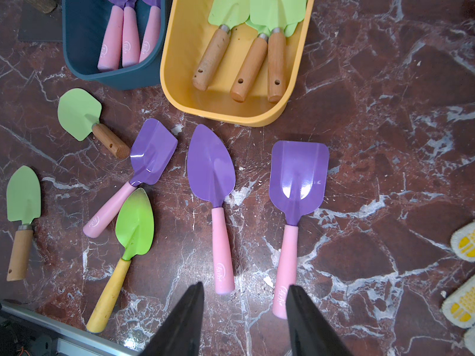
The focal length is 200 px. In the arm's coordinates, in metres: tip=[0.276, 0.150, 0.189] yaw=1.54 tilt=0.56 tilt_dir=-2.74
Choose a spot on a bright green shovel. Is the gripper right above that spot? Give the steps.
Bright green shovel: at (135, 222)
Spot straight below the gripper: (279, 224)
Error right in the picture ≈ -0.228 m
Error up in the picture ≈ -0.006 m
Picture right, in the arm's axes = (cos(yaw), sin(yaw)) = (cos(1.54), sin(1.54)) = (0.031, 1.000)
Picture up, in the arm's axes = (-sin(yaw), cos(yaw)) = (-1.000, 0.031)
Move = error right * picture right + error up * picture up = -0.228 * (0.031, 1.000) + (-0.006) * (-1.000, 0.031) = (-0.001, -0.228) m
Goal = tip + move = (0.276, 0.150) + (-0.001, -0.228) = (0.275, -0.078) m
Distance to move = sqrt((-0.001)^2 + (-0.228)^2) = 0.228 m
Lined up (within 0.02 m)? 0.228 >= 0.02, so no
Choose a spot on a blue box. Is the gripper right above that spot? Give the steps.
Blue box: at (88, 45)
Spot straight below the gripper: (279, 224)
Error right in the picture ≈ -0.289 m
Error up in the picture ≈ 0.250 m
Picture right, in the arm's axes = (cos(yaw), sin(yaw)) = (cos(1.54), sin(1.54)) = (0.031, 1.000)
Picture up, in the arm's axes = (-sin(yaw), cos(yaw)) = (-1.000, 0.031)
Move = error right * picture right + error up * picture up = -0.289 * (0.031, 1.000) + 0.250 * (-1.000, 0.031) = (-0.259, -0.281) m
Goal = tip + move = (0.276, 0.150) + (-0.259, -0.281) = (0.017, -0.131) m
Distance to move = sqrt((-0.259)^2 + (-0.281)^2) = 0.382 m
Lined up (within 0.02 m)? 0.382 >= 0.02, so no
